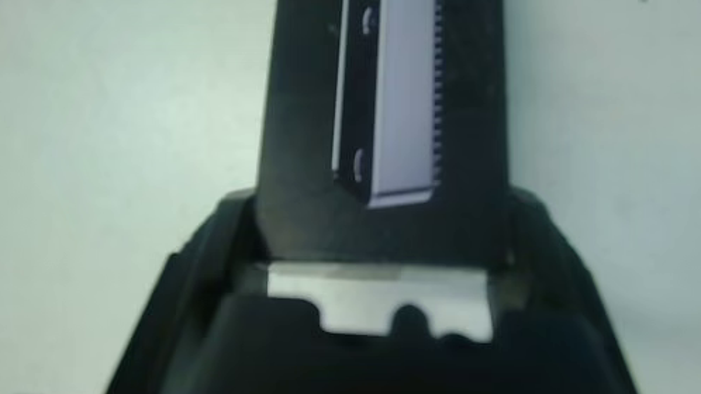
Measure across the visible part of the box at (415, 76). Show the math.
True size ~ 5.4 cm
Opposite edges: (270, 73), (503, 78)
Size in pixels = sqrt((503 - 270)**2 + (78 - 73)**2) = 233 px
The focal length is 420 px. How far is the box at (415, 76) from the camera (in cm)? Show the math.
Distance = focal length * true size / size in pixels = 420 * 5.4 / 233 = 9.7 cm
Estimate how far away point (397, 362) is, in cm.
5.2
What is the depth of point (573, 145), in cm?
15.0
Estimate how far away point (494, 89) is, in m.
0.09
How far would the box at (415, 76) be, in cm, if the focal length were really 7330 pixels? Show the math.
Distance = focal length * true size / size in pixels = 7330 * 5.4 / 233 = 169.9 cm
